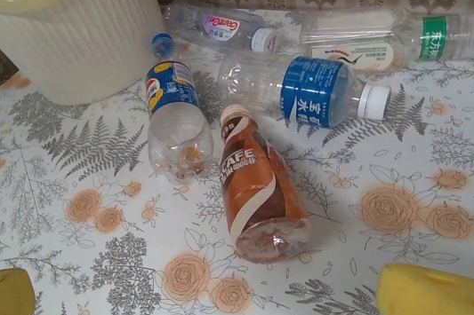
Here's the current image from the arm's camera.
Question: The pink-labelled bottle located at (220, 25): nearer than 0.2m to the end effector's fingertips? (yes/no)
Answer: No

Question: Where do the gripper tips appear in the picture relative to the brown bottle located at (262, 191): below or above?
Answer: Below

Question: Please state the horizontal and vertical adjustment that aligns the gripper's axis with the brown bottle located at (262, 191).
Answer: 0.044m right / 0.058m down

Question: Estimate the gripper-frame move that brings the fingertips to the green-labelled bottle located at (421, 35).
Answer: 0.213m right / 0.033m up / 0.276m forward

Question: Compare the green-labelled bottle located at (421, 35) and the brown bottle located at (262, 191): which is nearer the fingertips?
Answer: brown bottle

